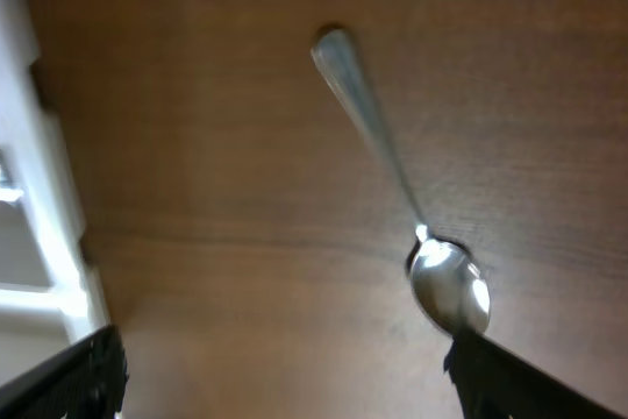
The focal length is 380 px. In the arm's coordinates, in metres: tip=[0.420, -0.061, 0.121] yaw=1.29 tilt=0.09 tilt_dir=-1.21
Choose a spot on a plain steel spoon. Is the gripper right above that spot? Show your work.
Plain steel spoon: at (450, 289)
Where the gripper would land: (304, 163)
Gap right in the picture ≈ 0.094 m
Gap up in the picture ≈ -0.078 m
Picture right, in the arm's axes = (cos(yaw), sin(yaw)) = (cos(1.29), sin(1.29)) = (0.277, 0.961)
Picture up, in the arm's axes = (-sin(yaw), cos(yaw)) = (-0.961, 0.277)
Move = gap right × picture right + gap up × picture up = 0.094 × (0.277, 0.961) + (-0.078) × (-0.961, 0.277) = (0.101, 0.069) m
Target = tip + move = (0.420, -0.061) + (0.101, 0.069) = (0.521, 0.008) m
Length of the move = √(0.101² + 0.069²) = 0.122 m
Lined up (within 0.02 m)? 0.122 ≥ 0.02, so no
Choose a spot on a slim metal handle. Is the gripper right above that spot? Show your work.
Slim metal handle: at (334, 57)
Where the gripper would land: (304, 163)
Gap right in the picture ≈ 0.013 m
Gap up in the picture ≈ 0.056 m
Picture right, in the arm's axes = (cos(yaw), sin(yaw)) = (cos(1.29), sin(1.29)) = (0.277, 0.961)
Picture up, in the arm's axes = (-sin(yaw), cos(yaw)) = (-0.961, 0.277)
Move = gap right × picture right + gap up × picture up = 0.013 × (0.277, 0.961) + 0.056 × (-0.961, 0.277) = (-0.050, 0.028) m
Target = tip + move = (0.420, -0.061) + (-0.050, 0.028) = (0.370, -0.033) m
Length of the move = √((-0.050)² + 0.028²) = 0.057 m
Lined up (within 0.02 m)? 0.057 ≥ 0.02, so no
